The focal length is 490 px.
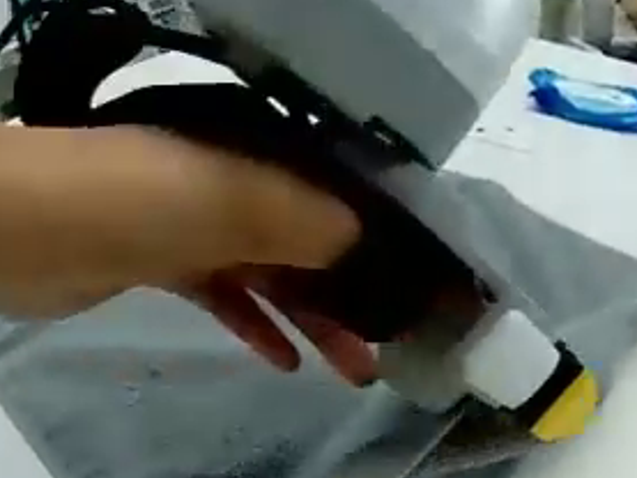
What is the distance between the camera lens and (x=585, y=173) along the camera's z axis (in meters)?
0.393

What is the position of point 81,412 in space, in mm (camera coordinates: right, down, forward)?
(-120, 85, 214)

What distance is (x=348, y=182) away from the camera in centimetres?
10.4

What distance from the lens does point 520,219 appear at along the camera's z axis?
0.331 metres

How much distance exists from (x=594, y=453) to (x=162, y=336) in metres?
0.230

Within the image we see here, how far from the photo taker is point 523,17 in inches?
3.70

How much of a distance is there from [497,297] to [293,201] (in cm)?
5.2

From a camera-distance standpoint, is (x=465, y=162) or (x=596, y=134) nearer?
(x=465, y=162)

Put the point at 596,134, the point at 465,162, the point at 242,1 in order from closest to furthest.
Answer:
the point at 242,1 < the point at 465,162 < the point at 596,134

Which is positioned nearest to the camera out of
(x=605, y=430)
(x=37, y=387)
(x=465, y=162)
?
(x=605, y=430)

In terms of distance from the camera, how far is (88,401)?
0.719 ft

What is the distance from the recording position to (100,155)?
0.089 metres

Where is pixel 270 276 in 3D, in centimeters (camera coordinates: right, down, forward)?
(-1.5, 1.1, 14.8)

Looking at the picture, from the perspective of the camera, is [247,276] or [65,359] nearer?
[247,276]

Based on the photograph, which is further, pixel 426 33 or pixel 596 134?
pixel 596 134

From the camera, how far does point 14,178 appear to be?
3.23 inches

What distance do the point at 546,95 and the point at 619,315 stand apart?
13.88 inches

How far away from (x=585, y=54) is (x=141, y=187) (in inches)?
38.84

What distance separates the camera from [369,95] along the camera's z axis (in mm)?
88

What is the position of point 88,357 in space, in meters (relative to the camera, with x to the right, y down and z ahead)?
(-0.129, 0.064, 0.245)

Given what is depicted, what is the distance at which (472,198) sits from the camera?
0.356m

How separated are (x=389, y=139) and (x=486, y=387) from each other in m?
0.064

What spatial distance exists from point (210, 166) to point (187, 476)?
15.0 cm
